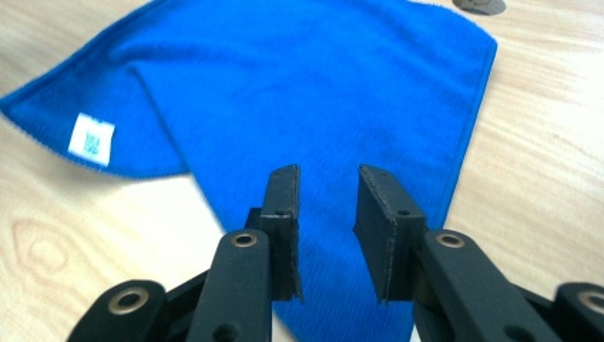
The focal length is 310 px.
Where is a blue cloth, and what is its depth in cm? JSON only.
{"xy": [242, 89], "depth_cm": 22.7}
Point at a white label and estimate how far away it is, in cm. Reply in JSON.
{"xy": [93, 131], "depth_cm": 19.5}
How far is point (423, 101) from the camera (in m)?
0.214
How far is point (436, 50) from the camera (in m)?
0.242
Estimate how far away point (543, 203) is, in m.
0.170
